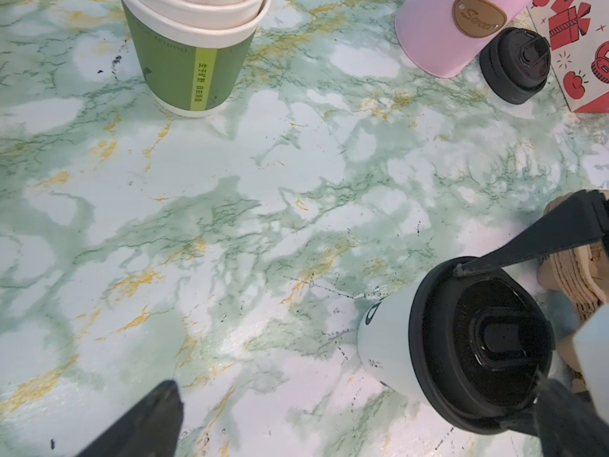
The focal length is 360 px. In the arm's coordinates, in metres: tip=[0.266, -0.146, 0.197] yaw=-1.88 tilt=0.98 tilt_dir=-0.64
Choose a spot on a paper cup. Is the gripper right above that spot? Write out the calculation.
Paper cup: pixel (192, 59)
Going straight down, the gripper lands at: (234, 383)
Gap right in the image: about -0.060 m
Gap up in the image: about 0.168 m
Image right, in the arm's axes = (cos(yaw), sin(yaw)) = (cos(-1.88), sin(-1.88)) = (-0.304, -0.953)
Image up, in the arm's axes = (-sin(yaw), cos(yaw)) = (0.953, -0.304)
Move = gap right * image right + gap up * image up = -0.060 * (-0.304, -0.953) + 0.168 * (0.953, -0.304) = (0.178, 0.006) m
Target = tip + move = (0.266, -0.146) + (0.178, 0.006) = (0.444, -0.140) m
Distance to move = sqrt(0.178^2 + 0.006^2) = 0.178 m
Lined up (within 0.02 m)? 0.178 >= 0.02, so no
